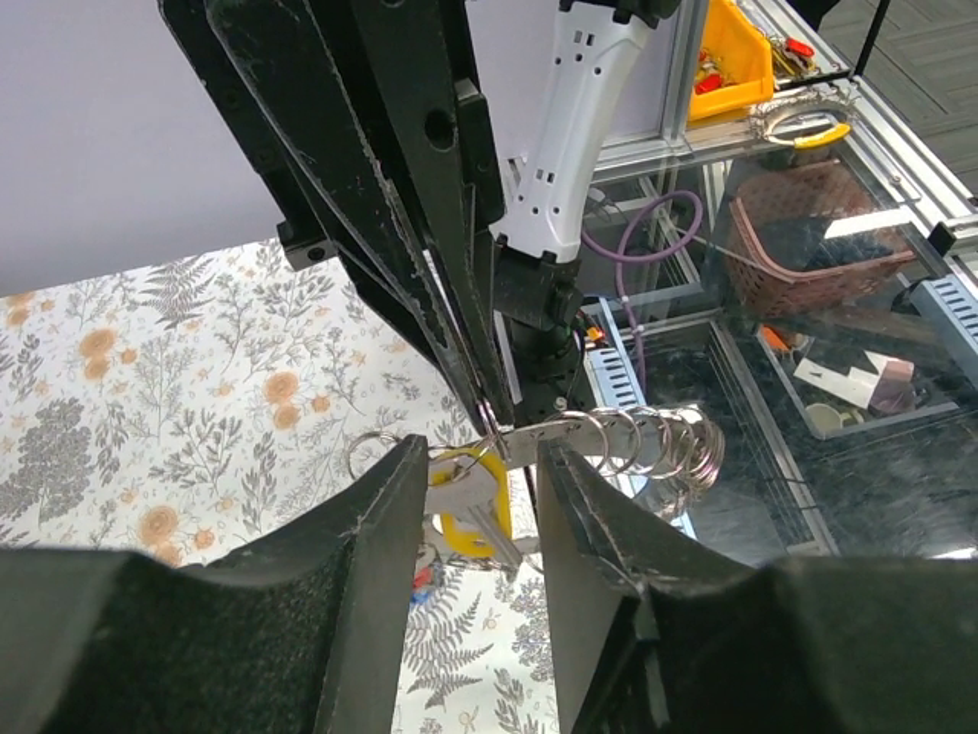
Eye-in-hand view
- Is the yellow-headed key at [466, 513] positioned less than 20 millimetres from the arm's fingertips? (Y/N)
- N
